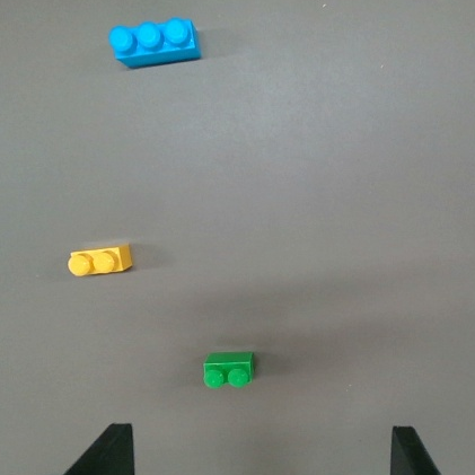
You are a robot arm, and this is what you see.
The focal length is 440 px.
From where this photo was taken, how far away is the blue brick seen at [156, 41]? 19.5 inches
Tell me how wide the green brick seen at [228, 370] is. 2.6 inches
From the camera, how far is the yellow block? 21.1 inches
